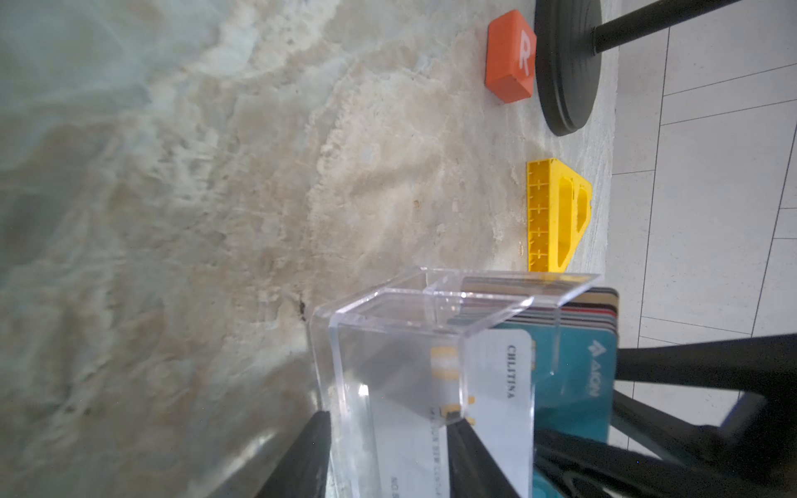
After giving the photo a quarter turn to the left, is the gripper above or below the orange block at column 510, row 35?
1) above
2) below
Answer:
2
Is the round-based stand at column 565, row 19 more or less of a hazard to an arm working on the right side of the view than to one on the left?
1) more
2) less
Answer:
1
